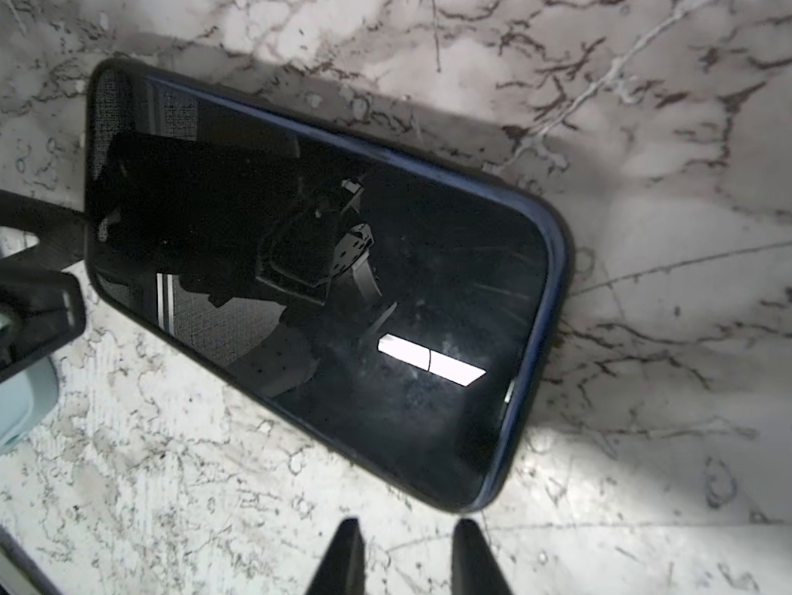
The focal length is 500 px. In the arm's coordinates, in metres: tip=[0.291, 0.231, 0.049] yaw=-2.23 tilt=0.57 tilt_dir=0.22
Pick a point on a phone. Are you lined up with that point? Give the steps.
Phone: at (352, 274)
Spot straight below the gripper: (457, 477)
Error right in the image ≈ -0.026 m
Error up in the image ≈ 0.045 m
Image right, in the arm's axes = (cos(yaw), sin(yaw)) = (cos(-2.23), sin(-2.23)) = (-0.612, -0.790)
Image up, in the arm's axes = (-sin(yaw), cos(yaw)) = (0.790, -0.612)
Move = error right · image right + error up · image up = -0.026 · (-0.612, -0.790) + 0.045 · (0.790, -0.612) = (0.051, -0.007) m
Goal = tip + move = (0.291, 0.231) + (0.051, -0.007) = (0.342, 0.224) m
Distance to move = √(0.051² + (-0.007)²) = 0.051 m
Lined up (within 0.02 m)? 0.051 ≥ 0.02, so no
